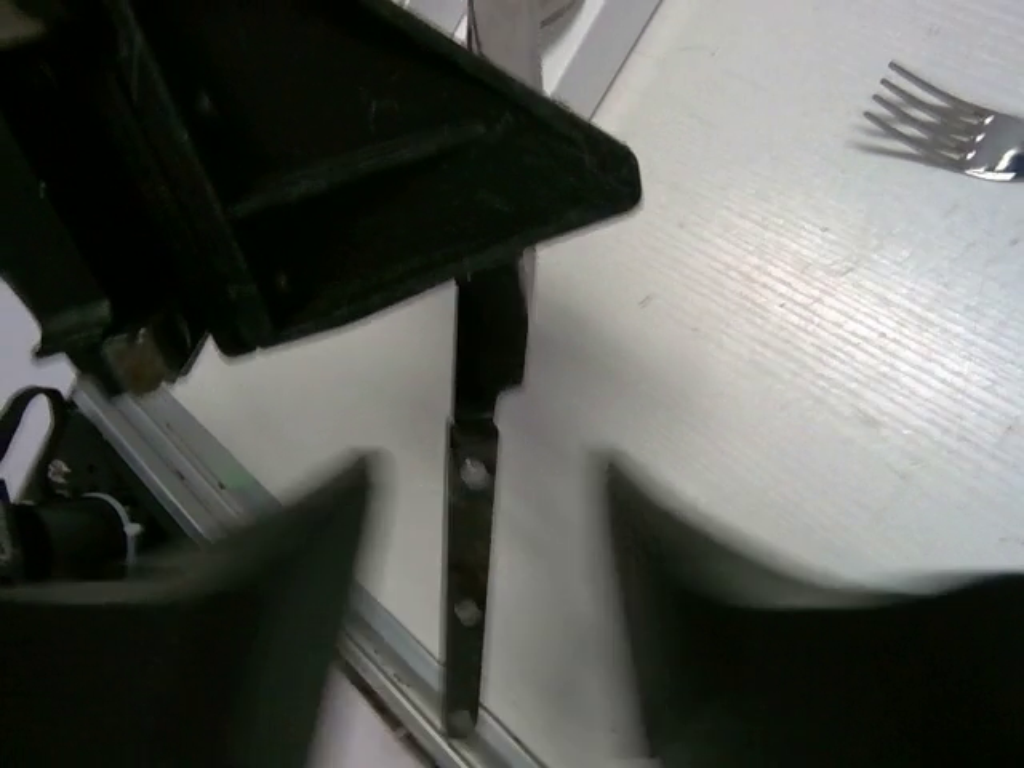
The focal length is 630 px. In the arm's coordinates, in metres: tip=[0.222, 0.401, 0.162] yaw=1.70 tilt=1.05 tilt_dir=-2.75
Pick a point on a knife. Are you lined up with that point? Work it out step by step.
Knife: pixel (468, 592)
Going straight down, the gripper lands at: (485, 463)
Gap right in the picture ≈ -0.010 m
Gap up in the picture ≈ -0.033 m
Picture right, in the arm's axes = (cos(yaw), sin(yaw)) = (cos(1.70), sin(1.70)) = (-0.129, 0.992)
Picture up, in the arm's axes = (-sin(yaw), cos(yaw)) = (-0.992, -0.129)
Move = gap right × picture right + gap up × picture up = -0.010 × (-0.129, 0.992) + (-0.033) × (-0.992, -0.129) = (0.034, -0.006) m
New position = tip + move = (0.222, 0.401) + (0.034, -0.006) = (0.256, 0.395) m
Length of the move = √(0.034² + (-0.006)²) = 0.035 m
Lined up (within 0.02 m)? 0.035 ≥ 0.02, so no
